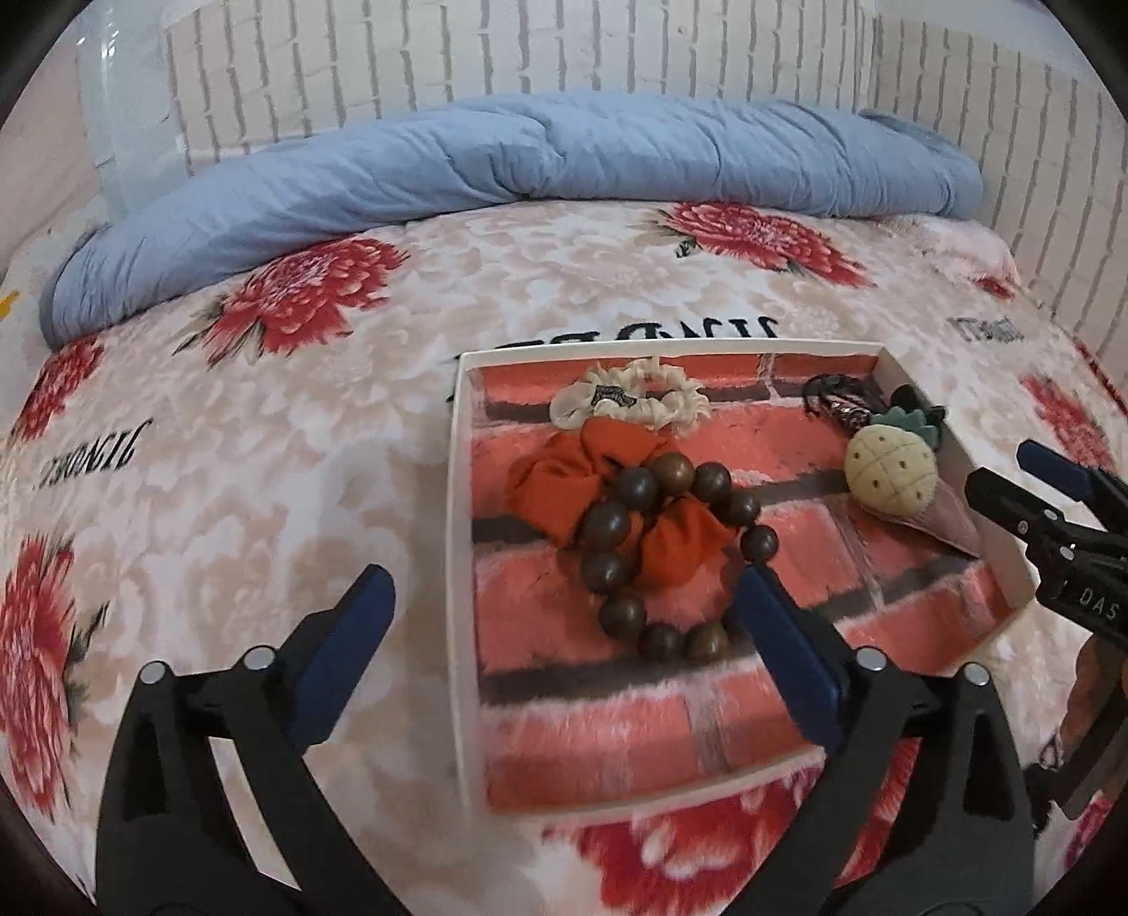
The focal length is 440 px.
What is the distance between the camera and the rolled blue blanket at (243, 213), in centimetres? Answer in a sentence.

The camera is separated from the rolled blue blanket at (243, 213) by 41.2 centimetres.

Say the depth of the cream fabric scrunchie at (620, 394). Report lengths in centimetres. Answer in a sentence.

The distance from the camera to the cream fabric scrunchie at (620, 394) is 23.7 centimetres.

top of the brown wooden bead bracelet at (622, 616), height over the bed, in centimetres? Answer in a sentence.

The top of the brown wooden bead bracelet at (622, 616) is 4.2 centimetres above the bed.

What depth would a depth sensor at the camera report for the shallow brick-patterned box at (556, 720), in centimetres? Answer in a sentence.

Relative to the camera, the shallow brick-patterned box at (556, 720) sits at a depth of 14.9 centimetres.

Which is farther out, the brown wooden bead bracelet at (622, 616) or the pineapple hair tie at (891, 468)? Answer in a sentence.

In this photo, of the brown wooden bead bracelet at (622, 616) and the pineapple hair tie at (891, 468), the more distant one is the pineapple hair tie.

